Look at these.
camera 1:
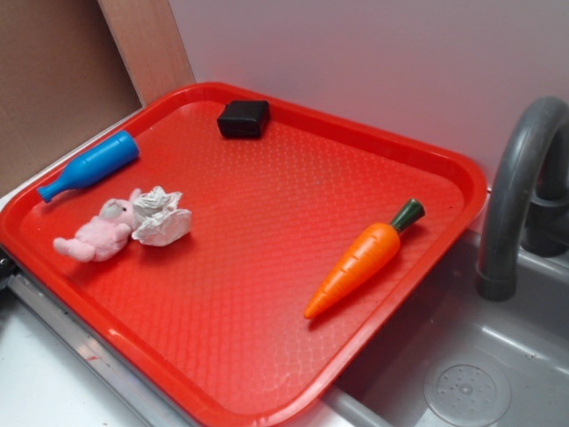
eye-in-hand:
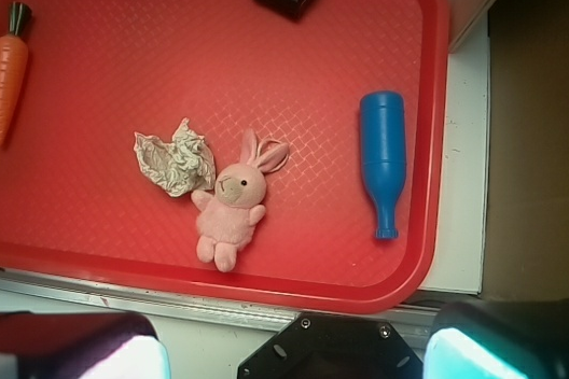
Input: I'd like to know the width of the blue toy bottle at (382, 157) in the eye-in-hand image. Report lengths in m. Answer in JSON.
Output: {"estimate_m": 0.032}
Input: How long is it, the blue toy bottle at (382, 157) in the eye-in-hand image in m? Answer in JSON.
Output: {"estimate_m": 0.110}
